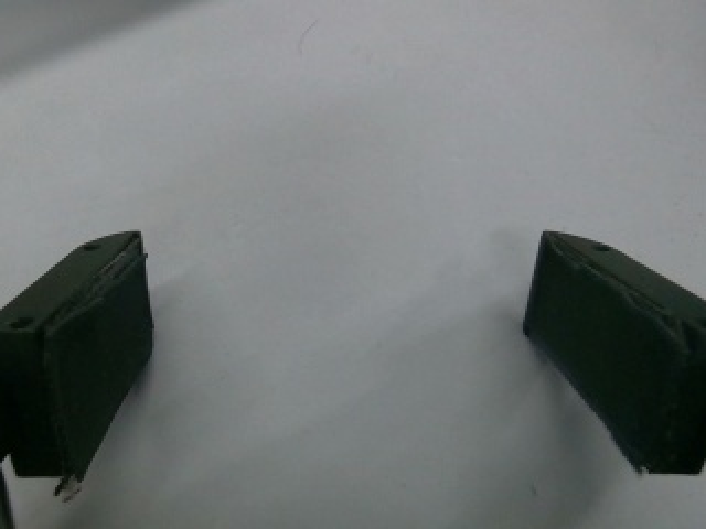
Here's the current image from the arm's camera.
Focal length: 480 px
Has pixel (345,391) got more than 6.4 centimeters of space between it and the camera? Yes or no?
Yes
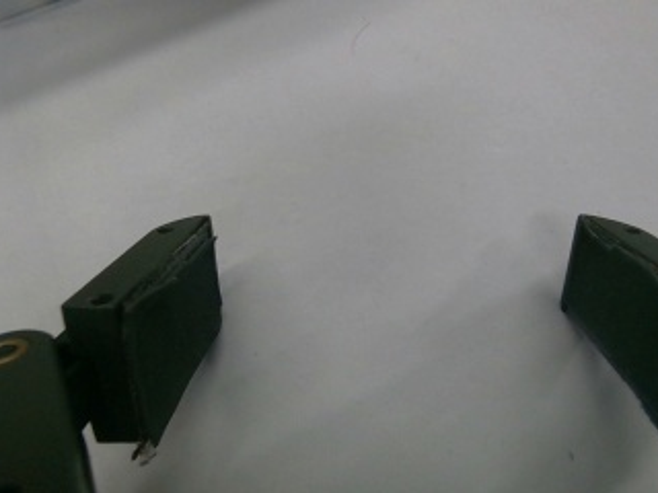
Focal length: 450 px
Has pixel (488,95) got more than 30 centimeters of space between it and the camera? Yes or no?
No
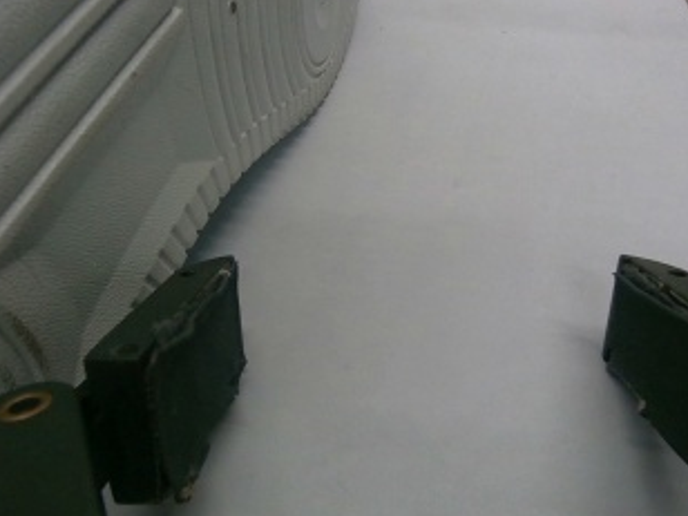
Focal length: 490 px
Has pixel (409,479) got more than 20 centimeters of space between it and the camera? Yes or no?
No
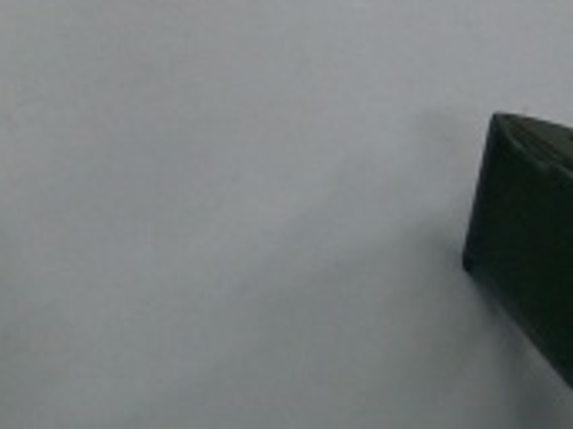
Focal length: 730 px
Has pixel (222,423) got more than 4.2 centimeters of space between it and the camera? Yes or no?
Yes
